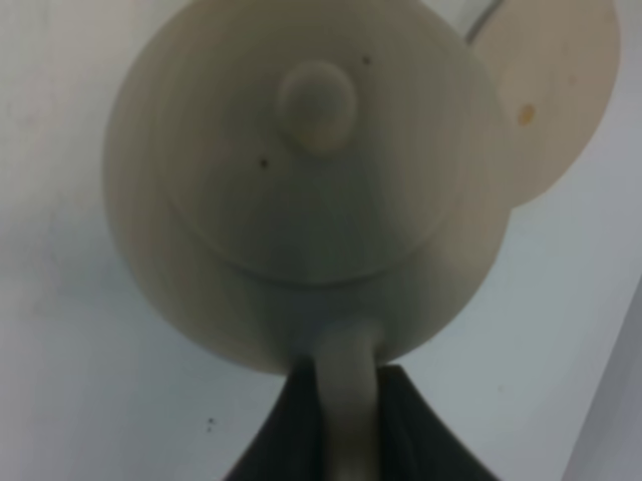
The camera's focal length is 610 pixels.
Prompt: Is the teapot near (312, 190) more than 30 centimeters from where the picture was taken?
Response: Nope

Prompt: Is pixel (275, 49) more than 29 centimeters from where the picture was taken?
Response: Nope

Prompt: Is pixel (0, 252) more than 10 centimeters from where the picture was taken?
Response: Yep

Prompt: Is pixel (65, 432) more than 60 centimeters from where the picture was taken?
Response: Nope

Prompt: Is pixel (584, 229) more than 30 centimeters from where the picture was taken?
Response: Yep

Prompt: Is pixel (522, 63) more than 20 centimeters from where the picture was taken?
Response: Yep

